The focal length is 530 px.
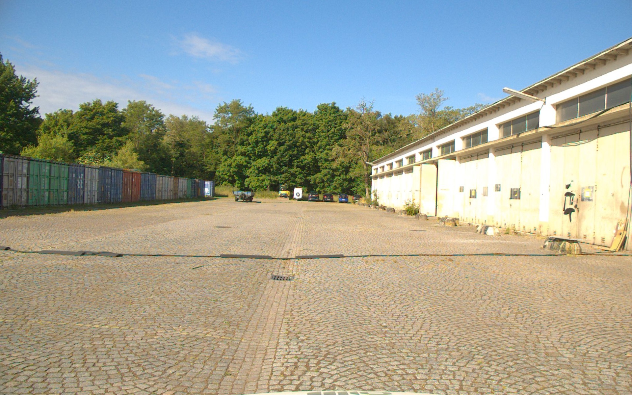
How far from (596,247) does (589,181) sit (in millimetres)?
2539

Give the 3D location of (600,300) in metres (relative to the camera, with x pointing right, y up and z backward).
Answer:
(4.14, -1.49, -7.87)

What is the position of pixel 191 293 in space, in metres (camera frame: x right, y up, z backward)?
(-1.96, -1.42, -8.02)

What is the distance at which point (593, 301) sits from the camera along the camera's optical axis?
25.4 ft

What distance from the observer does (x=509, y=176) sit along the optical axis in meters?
24.3

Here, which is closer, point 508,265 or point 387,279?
point 387,279

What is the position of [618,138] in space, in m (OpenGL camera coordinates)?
(8.88, 1.59, -15.87)

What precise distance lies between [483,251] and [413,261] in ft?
9.90

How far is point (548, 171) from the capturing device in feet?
66.6

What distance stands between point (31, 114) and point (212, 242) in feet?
181

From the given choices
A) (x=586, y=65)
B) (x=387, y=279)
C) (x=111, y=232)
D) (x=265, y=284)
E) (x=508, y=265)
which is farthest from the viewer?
(x=111, y=232)

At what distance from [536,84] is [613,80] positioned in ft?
15.2

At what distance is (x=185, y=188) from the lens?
218ft

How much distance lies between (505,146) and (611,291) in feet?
56.7

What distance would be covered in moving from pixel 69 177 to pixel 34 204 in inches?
178

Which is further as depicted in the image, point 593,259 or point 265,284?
point 593,259

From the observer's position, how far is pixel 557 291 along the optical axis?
8.55m

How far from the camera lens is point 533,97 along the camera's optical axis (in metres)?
20.4

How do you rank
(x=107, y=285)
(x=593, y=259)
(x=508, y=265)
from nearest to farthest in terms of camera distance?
(x=107, y=285), (x=508, y=265), (x=593, y=259)

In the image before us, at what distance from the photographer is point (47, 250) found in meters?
13.1

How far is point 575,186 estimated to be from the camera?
18.4 metres

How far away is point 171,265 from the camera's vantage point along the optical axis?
36.0ft

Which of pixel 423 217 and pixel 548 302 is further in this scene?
pixel 423 217
